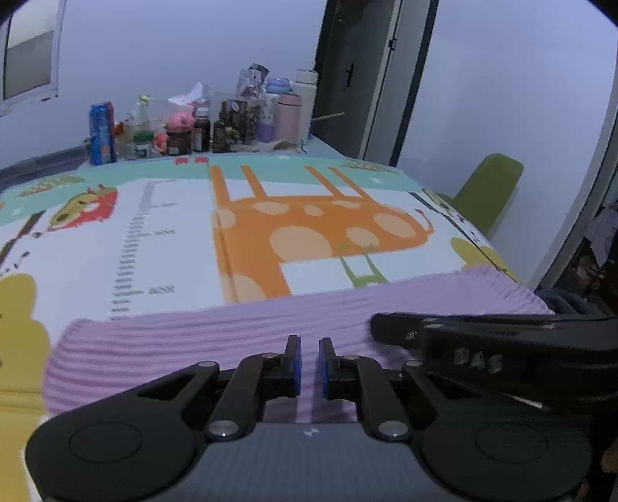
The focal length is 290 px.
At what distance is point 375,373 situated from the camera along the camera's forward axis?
8.5 cm

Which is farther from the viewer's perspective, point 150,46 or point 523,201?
point 523,201

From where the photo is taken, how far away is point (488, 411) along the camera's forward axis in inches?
2.13

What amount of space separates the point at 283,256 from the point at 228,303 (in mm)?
99

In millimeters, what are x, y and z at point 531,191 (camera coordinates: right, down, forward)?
(1193, -346, 1202)

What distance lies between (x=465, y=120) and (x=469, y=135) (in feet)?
0.330

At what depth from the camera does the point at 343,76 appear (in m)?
2.301

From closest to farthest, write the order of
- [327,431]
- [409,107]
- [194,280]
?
[327,431]
[194,280]
[409,107]

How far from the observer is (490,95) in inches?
49.79

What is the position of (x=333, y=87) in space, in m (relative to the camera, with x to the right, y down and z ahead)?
(0.230, -1.595, 2.502)

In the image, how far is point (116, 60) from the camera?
2.897 ft

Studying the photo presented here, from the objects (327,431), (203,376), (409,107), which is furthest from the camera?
(409,107)

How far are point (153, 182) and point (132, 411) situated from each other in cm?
55.2

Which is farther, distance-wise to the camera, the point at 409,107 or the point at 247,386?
the point at 409,107

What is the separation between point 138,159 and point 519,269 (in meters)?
1.809

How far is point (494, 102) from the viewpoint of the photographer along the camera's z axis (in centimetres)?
125.8

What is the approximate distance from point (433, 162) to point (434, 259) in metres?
1.624

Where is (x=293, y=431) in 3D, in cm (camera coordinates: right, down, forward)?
(-0.4, 4.0, 5.5)

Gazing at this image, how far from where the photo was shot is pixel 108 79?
3.013 ft

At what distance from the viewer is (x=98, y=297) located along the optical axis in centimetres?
24.4

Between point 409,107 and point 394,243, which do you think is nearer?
point 394,243

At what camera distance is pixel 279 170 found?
2.057 ft

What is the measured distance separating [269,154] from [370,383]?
70.6 centimetres
